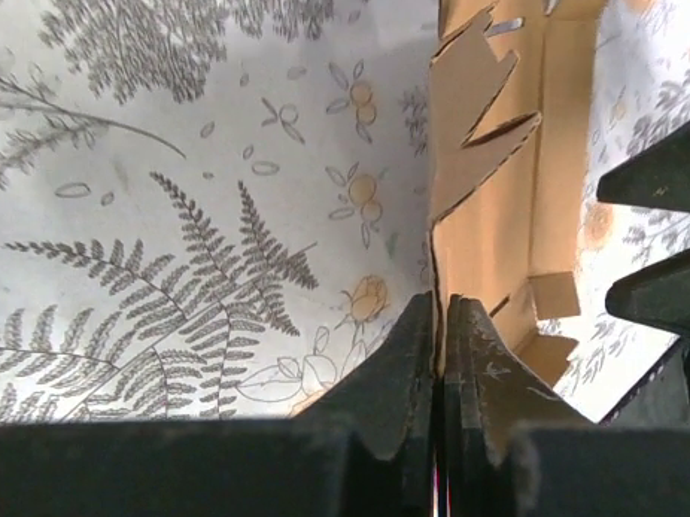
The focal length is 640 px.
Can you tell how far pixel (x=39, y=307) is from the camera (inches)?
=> 8.0 inches
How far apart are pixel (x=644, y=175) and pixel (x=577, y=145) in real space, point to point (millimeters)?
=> 61 millimeters
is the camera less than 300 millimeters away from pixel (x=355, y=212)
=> yep
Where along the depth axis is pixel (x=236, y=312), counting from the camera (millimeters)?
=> 234 millimeters
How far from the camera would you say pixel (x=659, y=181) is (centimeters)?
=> 28.8 centimeters
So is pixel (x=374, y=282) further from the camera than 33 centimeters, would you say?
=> nope
